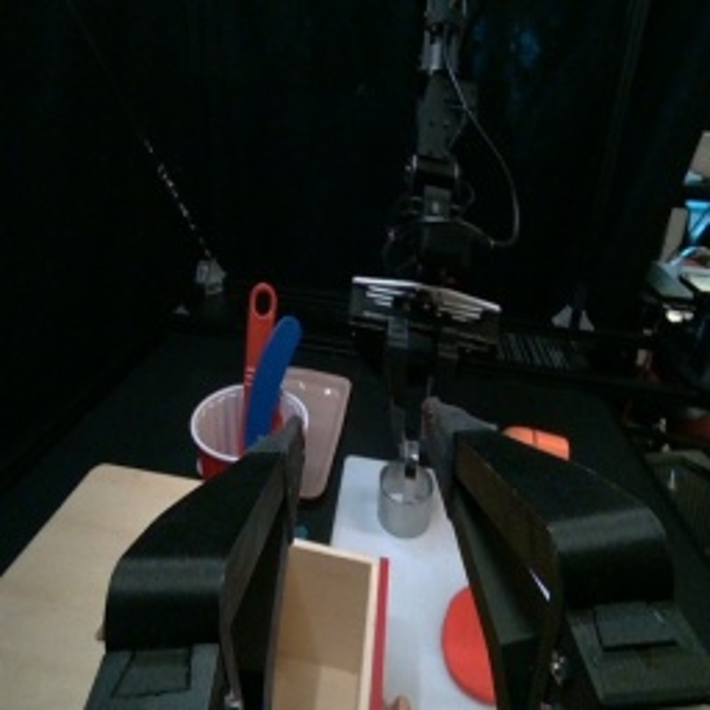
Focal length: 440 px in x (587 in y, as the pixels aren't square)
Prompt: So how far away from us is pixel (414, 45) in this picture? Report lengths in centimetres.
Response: ~85 centimetres

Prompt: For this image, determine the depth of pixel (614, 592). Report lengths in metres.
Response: ~0.06 metres

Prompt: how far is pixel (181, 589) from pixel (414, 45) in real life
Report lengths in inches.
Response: ~37 inches

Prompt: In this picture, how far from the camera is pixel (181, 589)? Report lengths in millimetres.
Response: ~61 millimetres

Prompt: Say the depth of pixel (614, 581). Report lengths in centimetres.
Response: ~6 centimetres

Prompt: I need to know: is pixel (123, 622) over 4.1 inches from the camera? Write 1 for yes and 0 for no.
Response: 0

